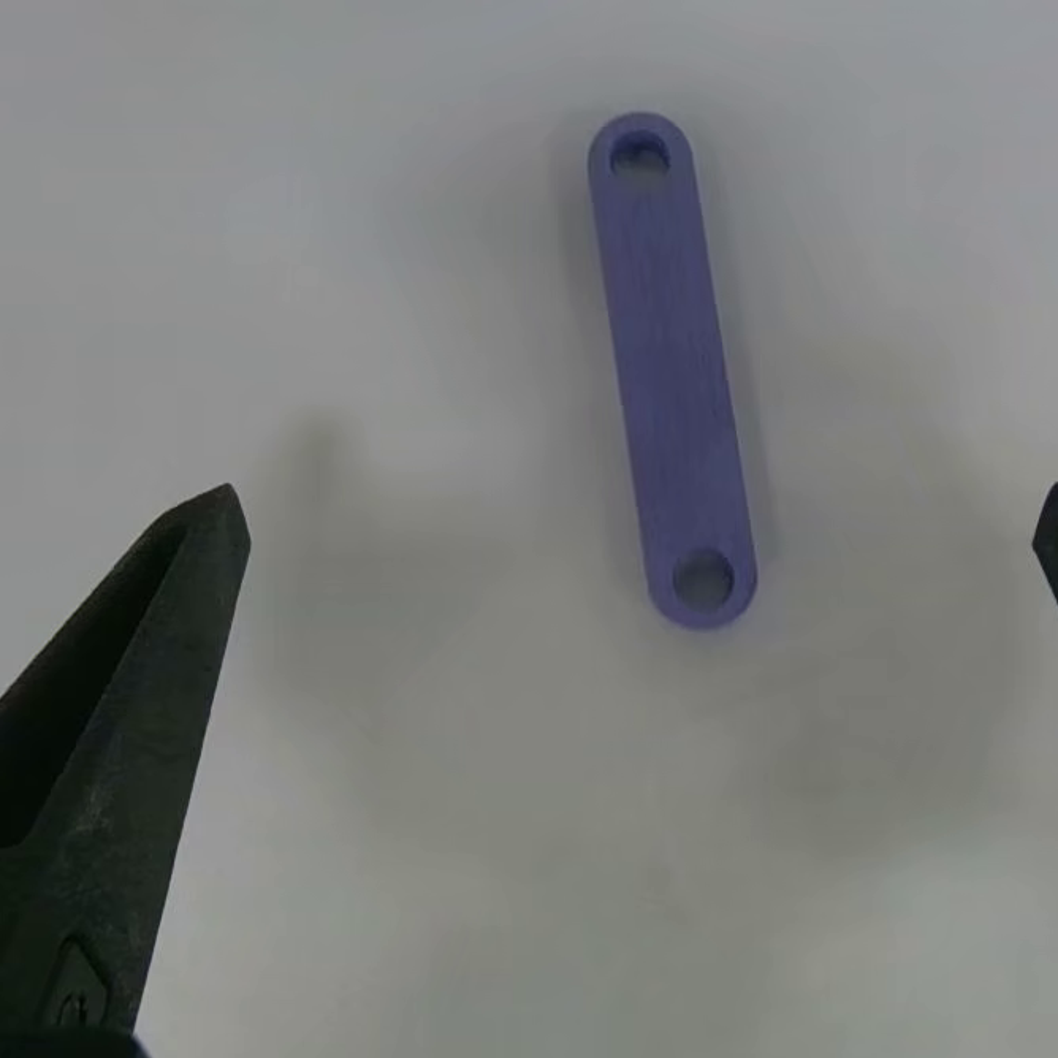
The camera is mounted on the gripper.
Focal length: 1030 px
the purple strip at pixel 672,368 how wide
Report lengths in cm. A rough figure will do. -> 2 centimeters
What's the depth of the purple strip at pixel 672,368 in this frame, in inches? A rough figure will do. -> 7 inches
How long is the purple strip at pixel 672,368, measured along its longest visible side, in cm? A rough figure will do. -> 9 centimeters
